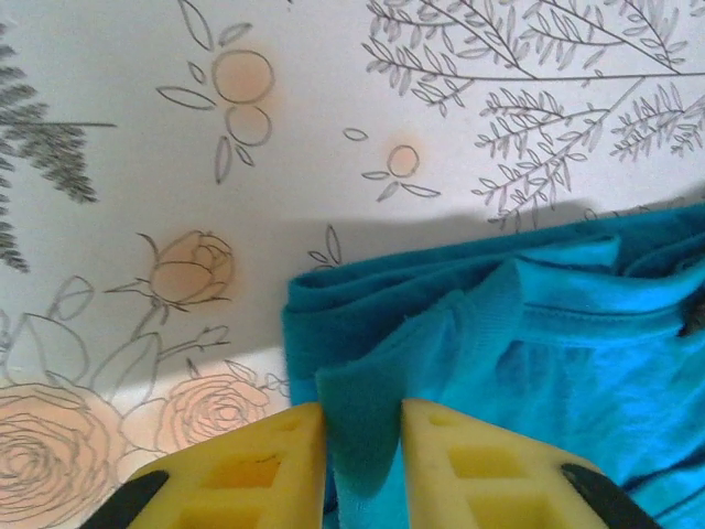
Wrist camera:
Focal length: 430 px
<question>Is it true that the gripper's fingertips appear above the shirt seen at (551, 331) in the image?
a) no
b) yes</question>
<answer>a</answer>
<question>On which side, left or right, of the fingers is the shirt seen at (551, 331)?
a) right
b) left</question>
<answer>a</answer>
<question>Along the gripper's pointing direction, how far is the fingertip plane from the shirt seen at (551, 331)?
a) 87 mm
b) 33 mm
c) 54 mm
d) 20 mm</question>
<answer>b</answer>
